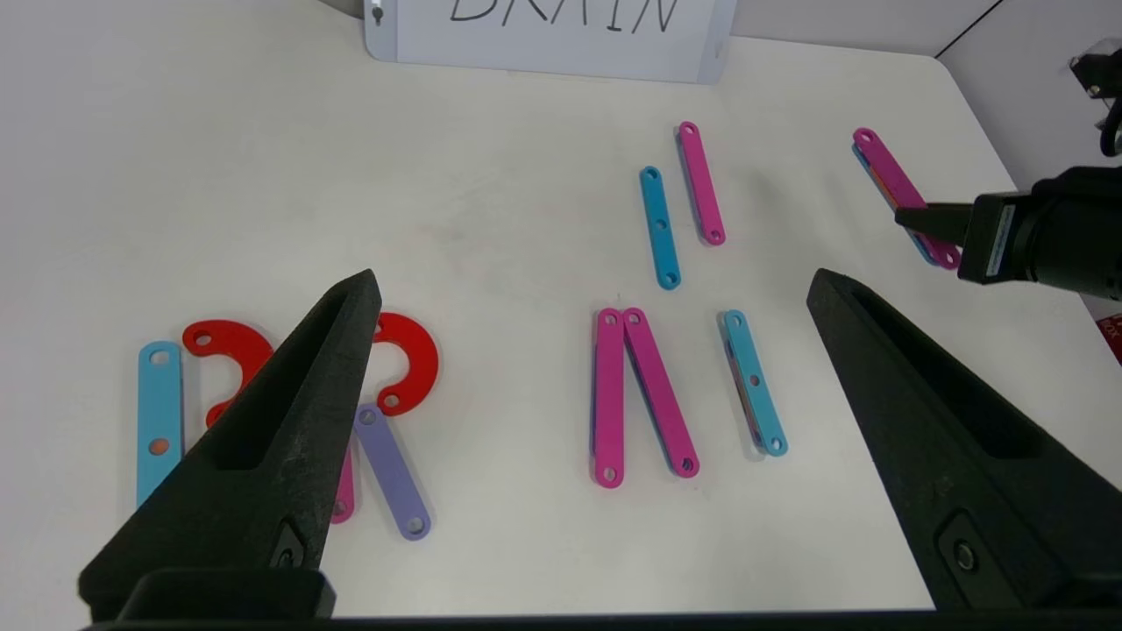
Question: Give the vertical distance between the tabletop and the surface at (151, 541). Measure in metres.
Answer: 0.286 m

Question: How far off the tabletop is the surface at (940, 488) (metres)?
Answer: 0.302 m

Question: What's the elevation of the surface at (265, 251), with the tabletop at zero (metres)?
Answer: 0.000 m

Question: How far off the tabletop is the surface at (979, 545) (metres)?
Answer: 0.307 m

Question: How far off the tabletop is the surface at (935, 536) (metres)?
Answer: 0.298 m

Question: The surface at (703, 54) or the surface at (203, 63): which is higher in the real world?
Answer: the surface at (703, 54)

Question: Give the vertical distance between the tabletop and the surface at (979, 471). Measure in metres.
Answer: 0.311 m

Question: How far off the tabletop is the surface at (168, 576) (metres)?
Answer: 0.292 m

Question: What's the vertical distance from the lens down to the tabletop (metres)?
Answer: 0.366 m

